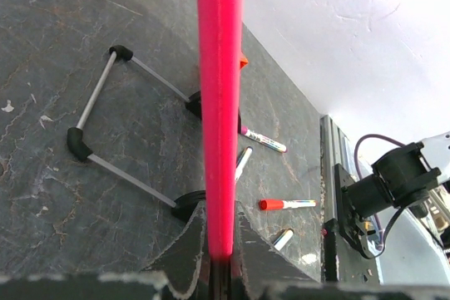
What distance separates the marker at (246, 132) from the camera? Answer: 47.8 centimetres
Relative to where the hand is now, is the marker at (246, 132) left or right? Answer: right
